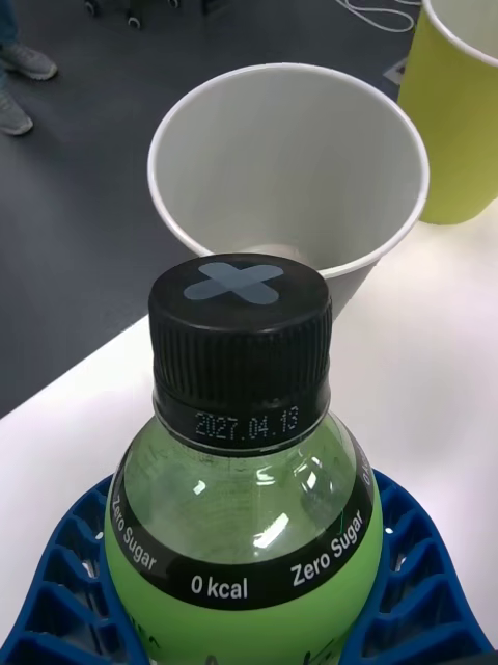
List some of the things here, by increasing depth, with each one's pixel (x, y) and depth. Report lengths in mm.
1. yellow-green paper cup: [449, 87]; 382 mm
2. white paper cup: [317, 166]; 415 mm
3. gray shoe: [33, 64]; 1670 mm
4. white cable: [356, 10]; 1915 mm

